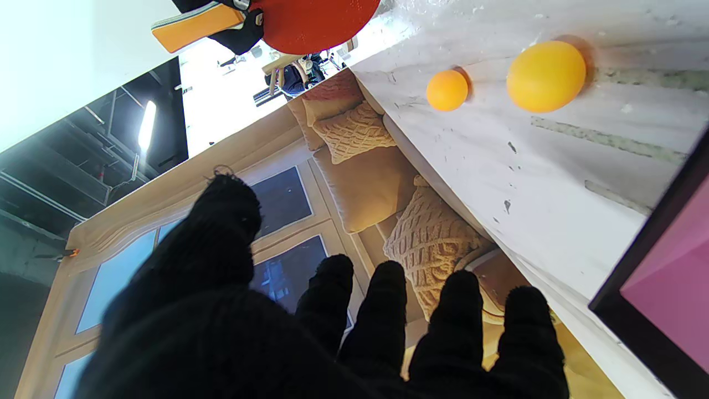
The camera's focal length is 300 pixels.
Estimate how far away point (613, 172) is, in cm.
18.8
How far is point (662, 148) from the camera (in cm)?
15.2
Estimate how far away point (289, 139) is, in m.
0.951
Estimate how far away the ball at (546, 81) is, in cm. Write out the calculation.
Actual size: about 3.8 cm
Endpoints: (546, 42), (546, 112)
Apparent size = 112 - 42 = 70 px
Depth = focal length * actual size / apparent size = 300 * 3.8 / 70 = 16.3 cm
